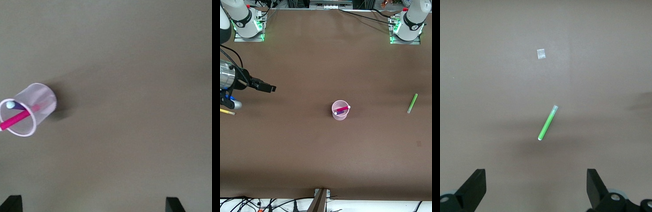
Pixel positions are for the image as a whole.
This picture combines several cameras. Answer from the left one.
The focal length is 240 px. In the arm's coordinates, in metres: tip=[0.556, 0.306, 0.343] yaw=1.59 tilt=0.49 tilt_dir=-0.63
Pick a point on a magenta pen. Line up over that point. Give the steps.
Magenta pen: at (14, 118)
Going straight down, the gripper lands at: (162, 59)
Gap right in the picture ≈ -0.289 m
Gap up in the picture ≈ -0.125 m
Picture right, in the arm's axes = (cos(yaw), sin(yaw)) = (cos(1.59), sin(1.59)) = (-0.019, 1.000)
Picture up, in the arm's axes = (-sin(yaw), cos(yaw)) = (-1.000, -0.019)
Move = gap right × picture right + gap up × picture up = -0.289 × (-0.019, 1.000) + (-0.125) × (-1.000, -0.019) = (0.130, -0.287) m
New position = tip + move = (0.556, 0.306) + (0.130, -0.287) = (0.686, 0.019) m
Length of the move = √(0.130² + (-0.287)²) = 0.315 m
Already lined up (within 0.02 m)? 0.315 ≥ 0.02, so no
